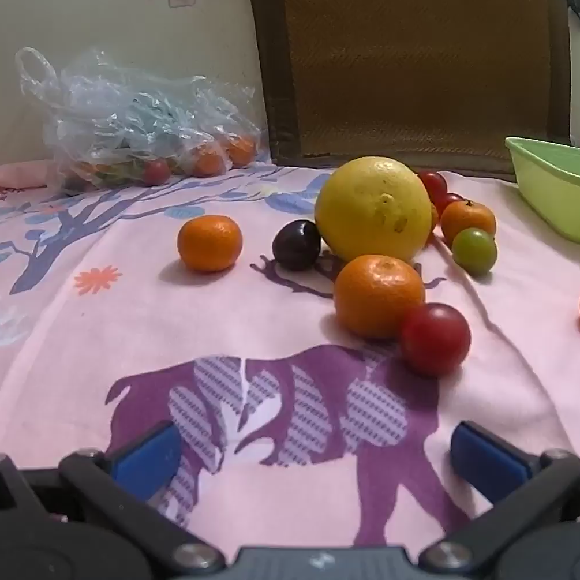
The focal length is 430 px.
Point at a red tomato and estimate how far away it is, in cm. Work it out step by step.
Pixel: (436, 338)
Opposite edges: (418, 372), (450, 306)
Size in the image = √((450 − 418)² + (372 − 306)²) = 73 px
Real size ≈ 2.9 cm
Depth = focal length × real size ÷ size in the image = 430 × 2.9 ÷ 73 = 17.1 cm
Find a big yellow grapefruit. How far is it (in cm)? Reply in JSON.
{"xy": [373, 209], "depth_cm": 21.2}
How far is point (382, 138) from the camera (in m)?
0.46
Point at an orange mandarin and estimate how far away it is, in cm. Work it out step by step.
Pixel: (378, 294)
Opposite edges: (375, 340), (382, 255)
Size in the image = √((382 − 375)² + (340 − 255)²) = 85 px
Real size ≈ 3.8 cm
Depth = focal length × real size ÷ size in the image = 430 × 3.8 ÷ 85 = 19.2 cm
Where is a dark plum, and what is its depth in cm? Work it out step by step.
Pixel: (296, 245)
Opposite edges: (296, 220), (296, 271)
Size in the image = 271 − 220 = 51 px
Real size ≈ 2.9 cm
Depth = focal length × real size ÷ size in the image = 430 × 2.9 ÷ 51 = 24.5 cm
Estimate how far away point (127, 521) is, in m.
0.07
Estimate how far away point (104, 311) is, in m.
0.21
